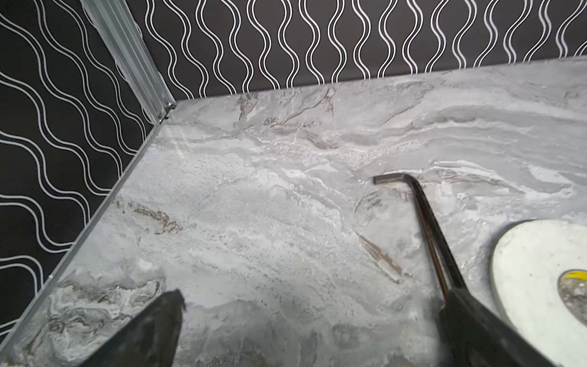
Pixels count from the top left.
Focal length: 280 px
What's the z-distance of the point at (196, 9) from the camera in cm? 41.8
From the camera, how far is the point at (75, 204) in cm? 37.3
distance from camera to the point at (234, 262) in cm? 25.4
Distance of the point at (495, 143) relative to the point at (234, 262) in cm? 29.8
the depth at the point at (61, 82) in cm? 35.7
